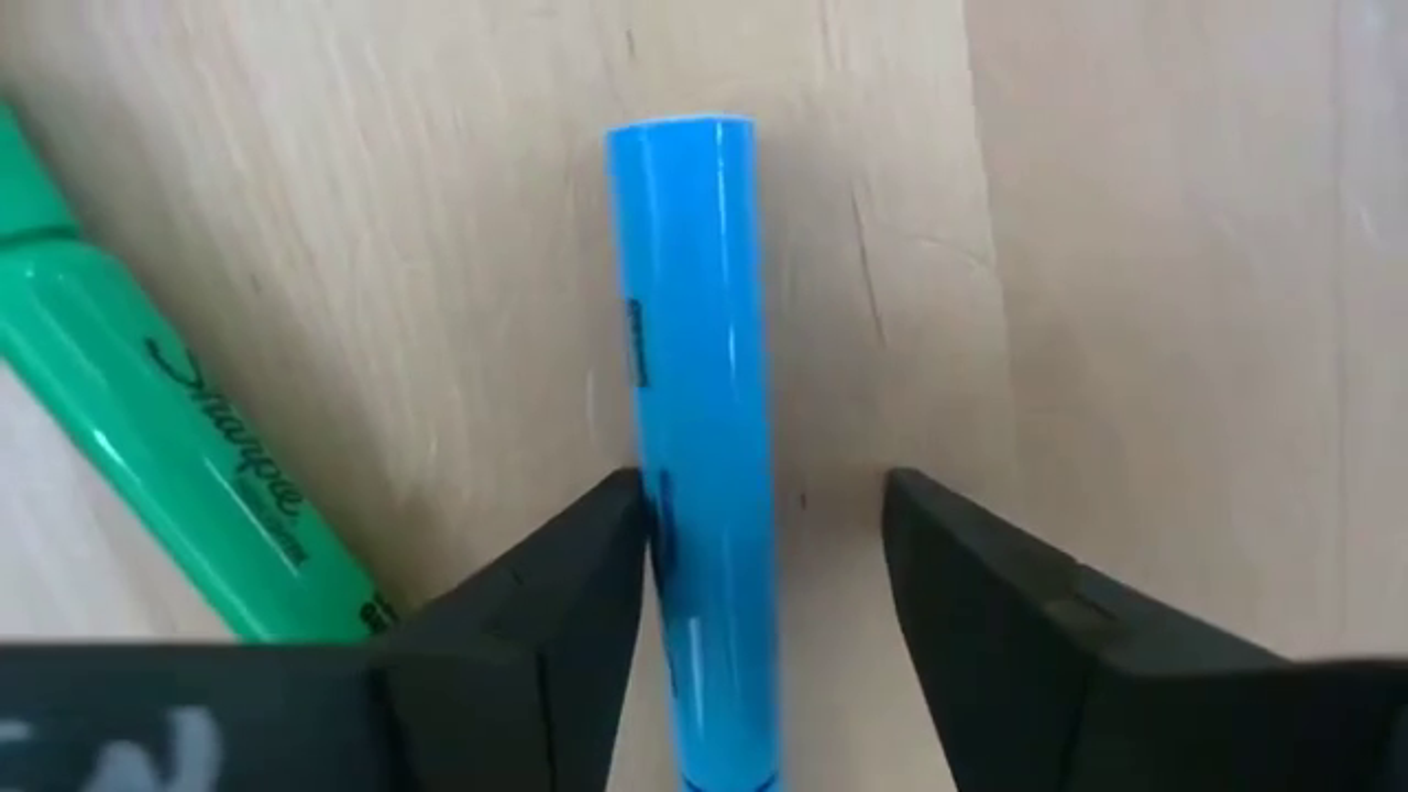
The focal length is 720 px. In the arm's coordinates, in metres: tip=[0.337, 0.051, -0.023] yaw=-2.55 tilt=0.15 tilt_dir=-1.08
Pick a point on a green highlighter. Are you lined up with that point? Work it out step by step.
Green highlighter: pixel (152, 419)
Spot straight below the gripper: (775, 519)
Offset right in the image ≈ -0.073 m
Offset up in the image ≈ 0.022 m
Image right, in the arm's axes = (cos(yaw), sin(yaw)) = (cos(-2.55), sin(-2.55)) = (-0.830, -0.558)
Image up, in the arm's axes = (-sin(yaw), cos(yaw)) = (0.558, -0.830)
Move = offset right * image right + offset up * image up = -0.073 * (-0.830, -0.558) + 0.022 * (0.558, -0.830) = (0.073, 0.022) m
New position = tip + move = (0.337, 0.051) + (0.073, 0.022) = (0.410, 0.073) m
Distance to move = sqrt(0.073^2 + 0.022^2) = 0.076 m
Lined up (within 0.02 m)? 0.076 >= 0.02, so no
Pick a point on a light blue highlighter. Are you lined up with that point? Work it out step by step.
Light blue highlighter: pixel (694, 419)
Spot straight below the gripper: (775, 519)
Offset right in the image ≈ -0.013 m
Offset up in the image ≈ 0.022 m
Image right, in the arm's axes = (cos(yaw), sin(yaw)) = (cos(-2.55), sin(-2.55)) = (-0.830, -0.558)
Image up, in the arm's axes = (-sin(yaw), cos(yaw)) = (0.558, -0.830)
Move = offset right * image right + offset up * image up = -0.013 * (-0.830, -0.558) + 0.022 * (0.558, -0.830) = (0.023, -0.011) m
New position = tip + move = (0.337, 0.051) + (0.023, -0.011) = (0.360, 0.040) m
Distance to move = sqrt(0.023^2 + (-0.011)^2) = 0.025 m
Lined up (within 0.02 m)? 0.025 >= 0.02, so no
